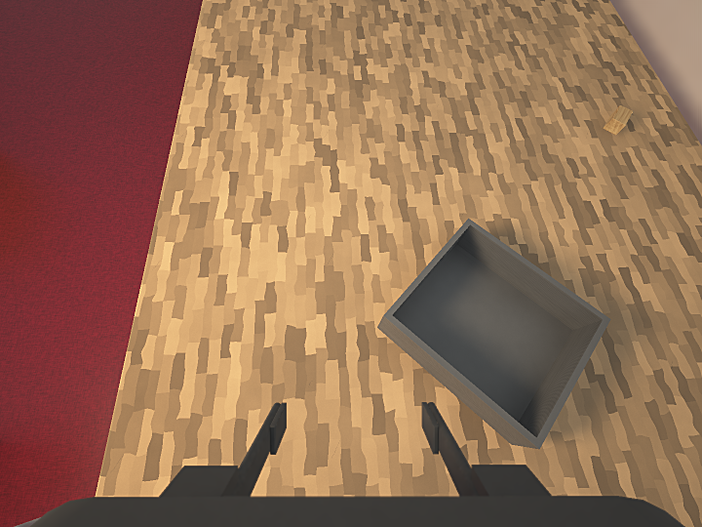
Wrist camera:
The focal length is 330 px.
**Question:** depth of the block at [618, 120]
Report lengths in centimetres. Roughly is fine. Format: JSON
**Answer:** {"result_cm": 47}

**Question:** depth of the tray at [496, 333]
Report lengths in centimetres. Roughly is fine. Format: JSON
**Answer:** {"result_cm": 35}

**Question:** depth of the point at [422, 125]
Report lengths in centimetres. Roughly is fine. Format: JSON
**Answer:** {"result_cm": 48}

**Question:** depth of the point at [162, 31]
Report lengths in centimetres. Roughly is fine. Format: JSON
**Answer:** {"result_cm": 191}

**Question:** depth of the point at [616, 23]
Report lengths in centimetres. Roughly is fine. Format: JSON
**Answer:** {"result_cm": 61}

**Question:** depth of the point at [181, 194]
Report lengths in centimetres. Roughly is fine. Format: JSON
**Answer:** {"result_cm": 41}

